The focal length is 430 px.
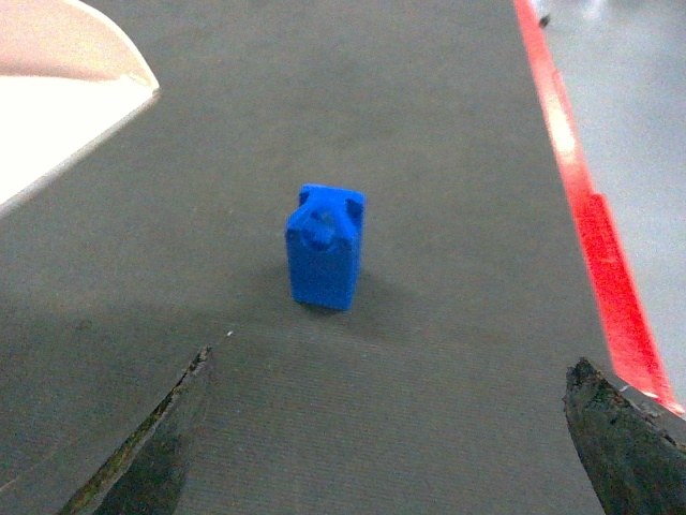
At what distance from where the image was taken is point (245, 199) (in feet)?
1.285

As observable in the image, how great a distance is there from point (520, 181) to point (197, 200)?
1.015ft

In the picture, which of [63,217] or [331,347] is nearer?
[331,347]

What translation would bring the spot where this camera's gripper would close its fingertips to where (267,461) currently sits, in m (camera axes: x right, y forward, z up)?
(-0.059, 0.155, -0.094)

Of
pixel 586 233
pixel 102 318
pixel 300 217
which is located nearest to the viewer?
pixel 300 217

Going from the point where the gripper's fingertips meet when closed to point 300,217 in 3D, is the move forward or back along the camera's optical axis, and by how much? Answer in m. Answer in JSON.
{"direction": "forward", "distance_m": 0.156}

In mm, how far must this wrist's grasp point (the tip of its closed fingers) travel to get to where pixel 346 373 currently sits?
195

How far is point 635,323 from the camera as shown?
323 millimetres

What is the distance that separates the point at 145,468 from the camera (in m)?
0.070

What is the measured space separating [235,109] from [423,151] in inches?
8.56

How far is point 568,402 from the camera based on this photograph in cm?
9.9

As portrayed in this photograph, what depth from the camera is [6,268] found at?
0.338m

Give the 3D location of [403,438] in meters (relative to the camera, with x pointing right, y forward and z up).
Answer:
(0.033, 0.266, -0.106)

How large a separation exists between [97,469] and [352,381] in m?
0.231

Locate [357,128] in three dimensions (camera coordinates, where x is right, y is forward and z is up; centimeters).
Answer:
(0.8, 46.9, 15.3)

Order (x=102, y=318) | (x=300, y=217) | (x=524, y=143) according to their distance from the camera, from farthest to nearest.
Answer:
(x=524, y=143), (x=102, y=318), (x=300, y=217)

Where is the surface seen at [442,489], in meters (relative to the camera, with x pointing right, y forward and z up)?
(0.054, 0.249, -0.130)

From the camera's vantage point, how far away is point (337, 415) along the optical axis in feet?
0.896

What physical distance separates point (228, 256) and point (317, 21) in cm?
46.3

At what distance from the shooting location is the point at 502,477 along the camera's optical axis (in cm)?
25.3

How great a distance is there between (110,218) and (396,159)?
0.272 meters

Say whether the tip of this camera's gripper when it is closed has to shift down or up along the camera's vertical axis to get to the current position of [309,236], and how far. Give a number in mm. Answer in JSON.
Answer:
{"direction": "up", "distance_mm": 42}

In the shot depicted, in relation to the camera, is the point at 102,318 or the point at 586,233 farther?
the point at 586,233

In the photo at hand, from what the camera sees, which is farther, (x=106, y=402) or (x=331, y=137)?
(x=331, y=137)

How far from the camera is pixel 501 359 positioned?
0.300 m

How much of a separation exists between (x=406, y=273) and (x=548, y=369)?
123 millimetres

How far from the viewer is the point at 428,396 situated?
0.282m
